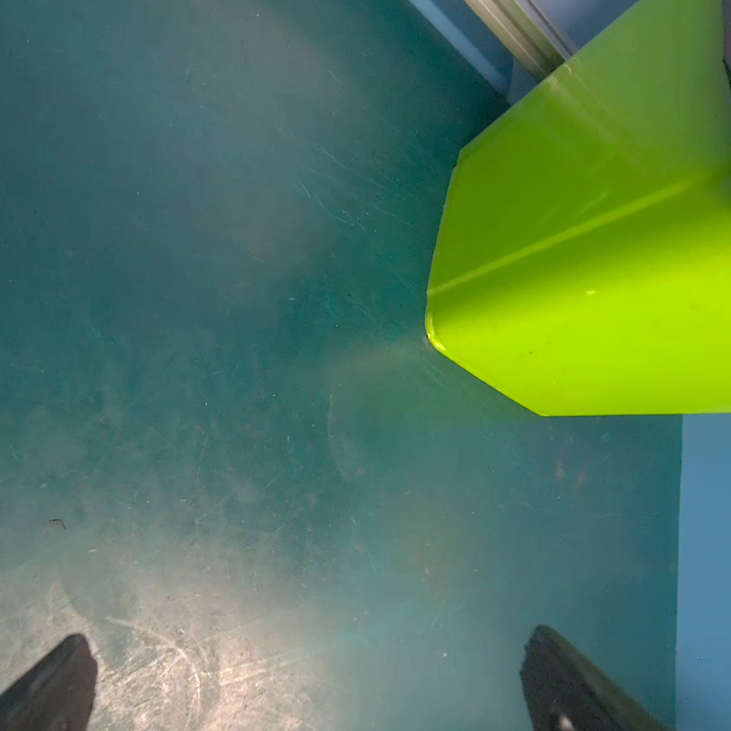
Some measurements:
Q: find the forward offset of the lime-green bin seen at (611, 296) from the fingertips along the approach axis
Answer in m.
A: 0.212
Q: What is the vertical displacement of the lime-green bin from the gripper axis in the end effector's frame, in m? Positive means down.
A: -0.017
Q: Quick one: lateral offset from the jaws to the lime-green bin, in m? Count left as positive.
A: -0.201
